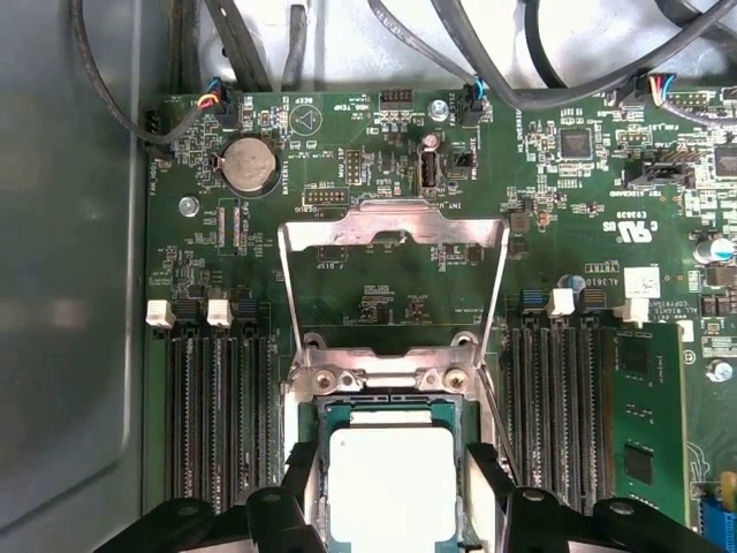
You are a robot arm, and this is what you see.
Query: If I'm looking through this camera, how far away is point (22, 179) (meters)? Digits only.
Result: 0.114
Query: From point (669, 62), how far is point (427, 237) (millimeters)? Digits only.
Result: 128
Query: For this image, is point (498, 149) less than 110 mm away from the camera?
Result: nope
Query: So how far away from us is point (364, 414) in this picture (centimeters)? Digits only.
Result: 15.9
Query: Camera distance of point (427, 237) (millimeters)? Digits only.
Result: 168
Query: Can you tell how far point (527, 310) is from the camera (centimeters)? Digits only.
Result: 15.4
